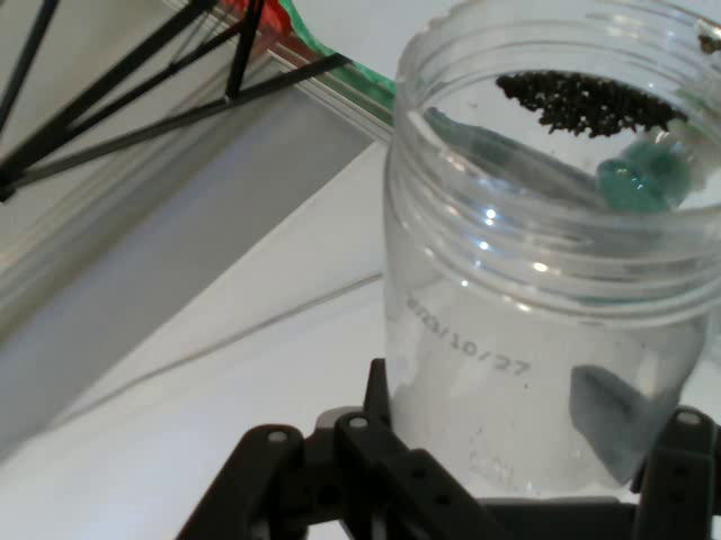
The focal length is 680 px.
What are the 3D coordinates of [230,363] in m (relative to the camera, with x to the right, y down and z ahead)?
(-0.158, 0.113, 0.827)

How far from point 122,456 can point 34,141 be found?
0.406 m

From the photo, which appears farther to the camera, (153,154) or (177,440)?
(153,154)

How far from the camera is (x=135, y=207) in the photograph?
3.593ft

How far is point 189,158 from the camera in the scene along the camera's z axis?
3.664 ft

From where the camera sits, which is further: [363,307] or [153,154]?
[153,154]

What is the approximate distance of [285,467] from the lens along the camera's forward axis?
12.7 cm

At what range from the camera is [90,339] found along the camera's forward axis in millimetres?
959

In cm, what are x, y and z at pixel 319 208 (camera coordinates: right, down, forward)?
(-5.6, -8.5, 92.3)

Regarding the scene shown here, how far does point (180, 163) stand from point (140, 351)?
1.159ft

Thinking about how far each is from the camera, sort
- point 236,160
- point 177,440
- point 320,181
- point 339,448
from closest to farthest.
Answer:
1. point 339,448
2. point 177,440
3. point 320,181
4. point 236,160

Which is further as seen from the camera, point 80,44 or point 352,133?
point 80,44

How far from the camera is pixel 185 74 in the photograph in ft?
3.781

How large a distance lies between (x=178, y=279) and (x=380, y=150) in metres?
0.336

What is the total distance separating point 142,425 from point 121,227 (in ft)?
1.253

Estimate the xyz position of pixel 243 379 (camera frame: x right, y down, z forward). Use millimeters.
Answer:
(-138, 129, 804)

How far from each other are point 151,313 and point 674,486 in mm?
899

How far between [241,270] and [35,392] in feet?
1.081

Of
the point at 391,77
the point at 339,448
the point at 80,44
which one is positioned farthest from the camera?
the point at 80,44

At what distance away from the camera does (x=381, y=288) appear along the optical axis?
0.799 m

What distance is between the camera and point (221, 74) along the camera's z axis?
3.780ft

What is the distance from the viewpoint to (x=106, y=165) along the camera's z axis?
1.099 m

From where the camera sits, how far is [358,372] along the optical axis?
2.440ft
